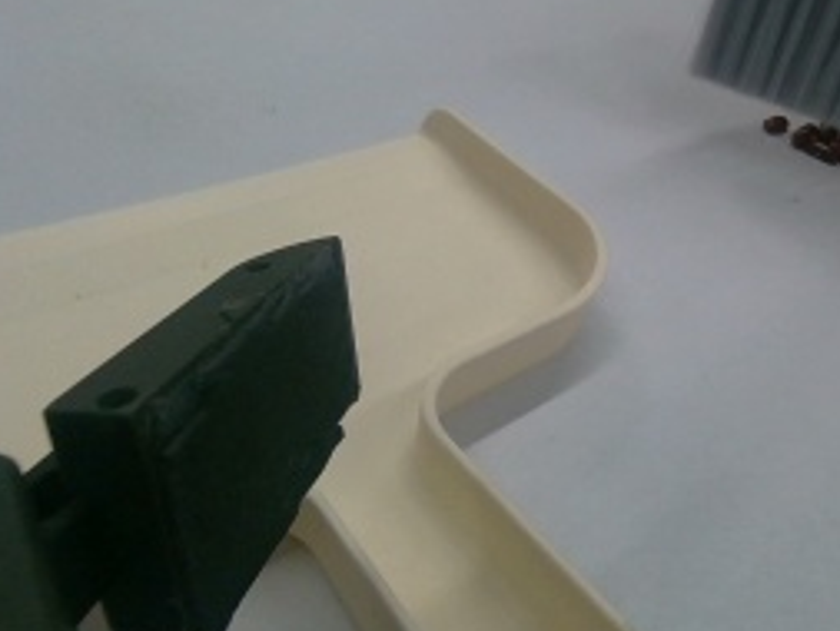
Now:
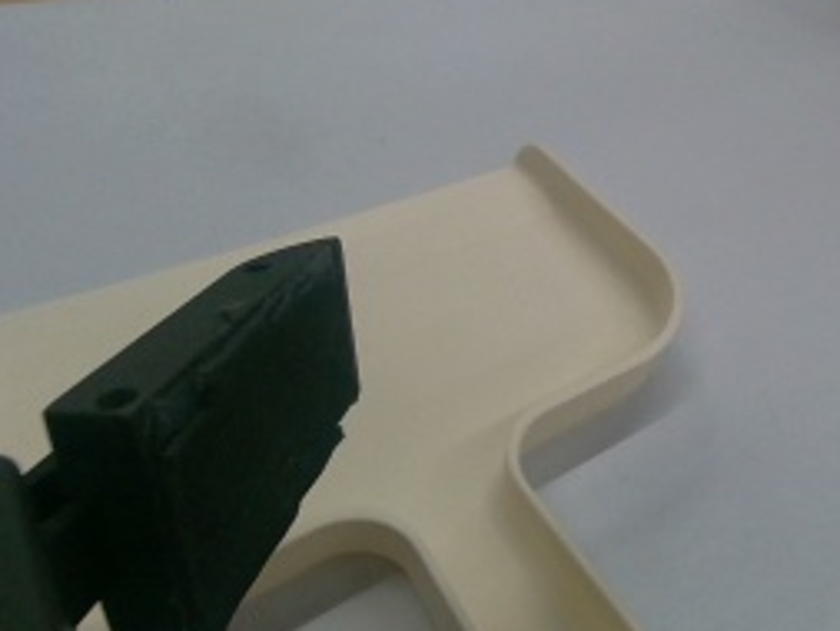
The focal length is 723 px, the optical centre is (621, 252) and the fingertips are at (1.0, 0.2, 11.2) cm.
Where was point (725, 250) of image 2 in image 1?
[642, 217]
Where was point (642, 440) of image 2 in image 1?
[570, 396]
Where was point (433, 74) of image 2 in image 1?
[328, 46]
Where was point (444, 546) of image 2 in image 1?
[359, 516]
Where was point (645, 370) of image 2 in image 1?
[570, 320]
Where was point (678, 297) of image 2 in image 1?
[601, 252]
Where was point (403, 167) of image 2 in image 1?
[299, 133]
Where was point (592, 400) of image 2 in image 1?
[515, 351]
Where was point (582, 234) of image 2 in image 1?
[495, 195]
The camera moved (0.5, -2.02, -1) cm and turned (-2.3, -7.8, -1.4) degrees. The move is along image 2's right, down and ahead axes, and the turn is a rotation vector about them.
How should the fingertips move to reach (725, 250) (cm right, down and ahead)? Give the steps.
In image 1: (642, 217)
Lens distortion: small
With the camera's turn undone = (642, 217) rotated by (2.3, 7.8, 1.4) degrees = (743, 189)
Parallax in y = 189 - 250 = -61 px
Pixels from centre = 189 - 252 = -63 px
Depth = (focal length · move down - pixels from centre · move ahead) / parallax = (723 · (-2.02) - (-63) · (-1)) / (-61) = (-1460.46 - 63) / (-61) = -1523.46 / (-61) = 25.0 cm
Right of the camera = (x - centre x) · depth / focal length = (725 - 621) · 25.0 / 723 = 3.6 cm
Down from the camera = (y - centre y) · depth / focal length = (250 - 252) · 25.0 / 723 = -0.1 cm
From the fingertips = (right, down, depth) - fingertips = (3.6, -0.1, 25.0) - (1.0, 0.2, 11.2) = (2.6, -0.3, 13.8) cm
If I closed now, would that point be between the fingertips? no
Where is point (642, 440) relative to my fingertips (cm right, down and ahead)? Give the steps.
In image 1: (570, 396)
Lens distortion: small
With the camera's turn undone = (570, 396) rotated by (2.3, 7.8, 1.4) degrees = (665, 366)
Parallax in y = 366 - 440 = -74 px
Pixels from centre = 366 - 252 = 114 px
Depth = (focal length · move down - pixels from centre · move ahead) / parallax = (723 · (-2.02) - 114 · (-1)) / (-74) = (-1460.46 - (-114)) / (-74) = -1346.46 / (-74) = 18.2 cm
Right of the camera = (x - centre x) · depth / focal length = (642 - 621) · 18.2 / 723 = 0.5 cm
Down from the camera = (y - centre y) · depth / focal length = (440 - 252) · 18.2 / 723 = 4.7 cm
From the fingertips = (right, down, depth) - fingertips = (0.5, 4.7, 18.2) - (1.0, 0.2, 11.2) = (-0.5, 4.5, 7.0) cm
If I closed now, would that point be between the fingertips? no
